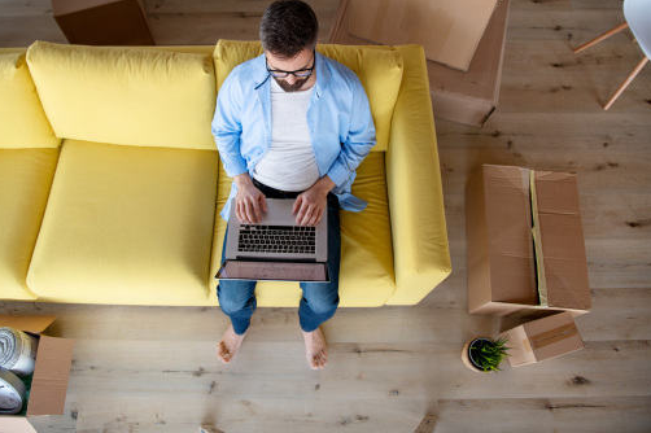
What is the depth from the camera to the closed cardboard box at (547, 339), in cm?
174.4
